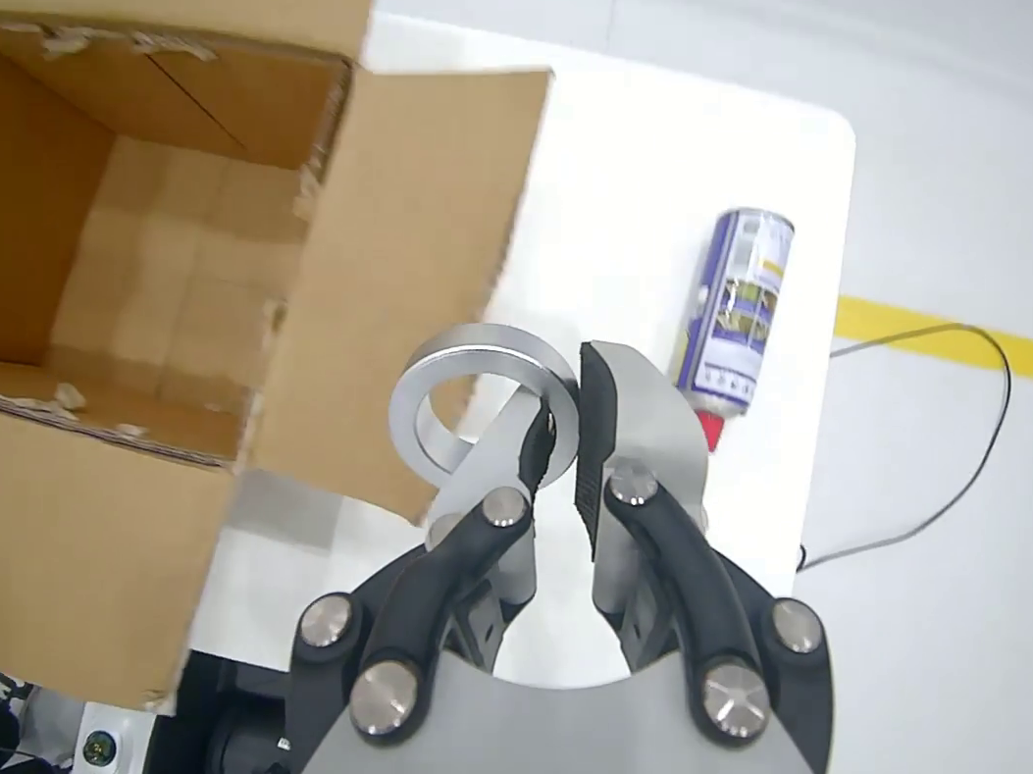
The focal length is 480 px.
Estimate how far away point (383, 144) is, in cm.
25.5
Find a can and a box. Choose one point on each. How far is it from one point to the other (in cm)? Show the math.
Can: pixel (742, 305), depth: about 37.3 cm
Box: pixel (427, 231), depth: about 24.3 cm
Offset in the image plane: about 20.7 cm
Depth offset = 37.3 - 24.3 = 13.0 cm
Total distance = sqrt(offset in the image plane^2 + depth offset^2) = sqrt(20.7^2 + 13.0^2) = 24.4 cm
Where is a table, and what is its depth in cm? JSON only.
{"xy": [650, 160], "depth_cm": 44.6}
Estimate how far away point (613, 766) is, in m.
0.051
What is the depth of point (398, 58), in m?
0.441
